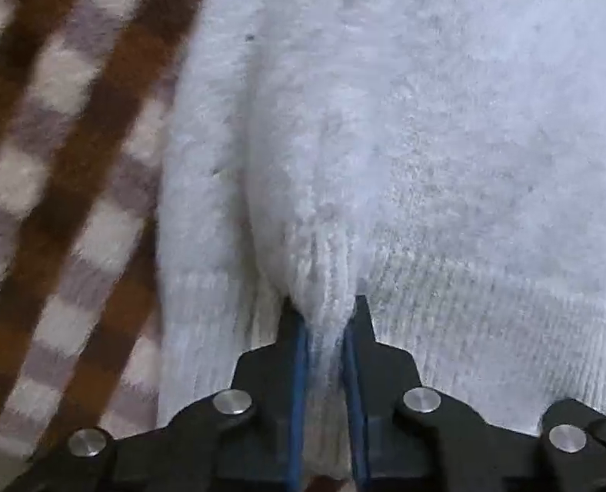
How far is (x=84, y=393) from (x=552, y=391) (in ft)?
0.571

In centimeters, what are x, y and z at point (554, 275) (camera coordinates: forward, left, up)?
(16.0, -9.4, -1.3)

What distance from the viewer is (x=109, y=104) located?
117mm

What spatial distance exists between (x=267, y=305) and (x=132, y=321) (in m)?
0.041

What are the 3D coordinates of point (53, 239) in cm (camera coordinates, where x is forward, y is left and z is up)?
(12.0, 7.0, 0.0)

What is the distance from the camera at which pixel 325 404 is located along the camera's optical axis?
0.120 meters

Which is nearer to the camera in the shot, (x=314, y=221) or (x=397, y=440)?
(x=397, y=440)

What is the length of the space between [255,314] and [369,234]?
4.0 cm

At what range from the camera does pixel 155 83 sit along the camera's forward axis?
0.393ft

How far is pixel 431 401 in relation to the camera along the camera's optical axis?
0.081m

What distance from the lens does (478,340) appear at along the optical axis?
15.4cm

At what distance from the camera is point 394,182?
0.446 feet

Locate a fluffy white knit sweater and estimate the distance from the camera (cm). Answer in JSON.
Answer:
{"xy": [471, 33], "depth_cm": 13.6}

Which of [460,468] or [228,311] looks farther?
[228,311]

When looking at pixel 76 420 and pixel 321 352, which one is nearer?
pixel 321 352

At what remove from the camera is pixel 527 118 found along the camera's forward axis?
0.147m

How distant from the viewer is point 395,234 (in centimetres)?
13.9

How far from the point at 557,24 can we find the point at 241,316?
0.156m
